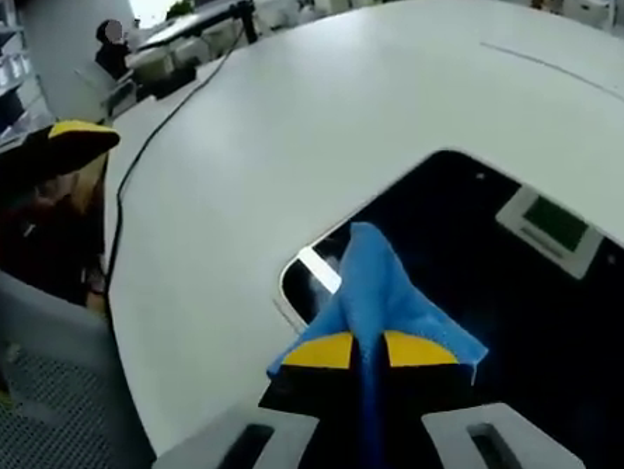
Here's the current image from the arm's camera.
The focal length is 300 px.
Q: From the camera, how far is the surface at <424, 347>?
A: ~8.9 cm
Q: Depth reading at the surface at <241, 393>?
A: ~13.3 cm
Q: Compute the depth of the surface at <310, 11> in camera coordinates.
A: ~358.4 cm
Q: How far from the surface at <519, 223> is the surface at <304, 164>?
A: ~16.2 cm
Q: In the actual world, the surface at <285, 170> is how far from the surface at <306, 31>?
A: ~51.1 cm
Q: For this image, determine the depth of the surface at <306, 31>.
A: ~55.3 cm
Q: What is the depth value of the surface at <519, 223>?
A: ~14.3 cm
Q: Distance of the surface at <310, 11> relative to the surface at <424, 347>?
A: ~485.5 cm
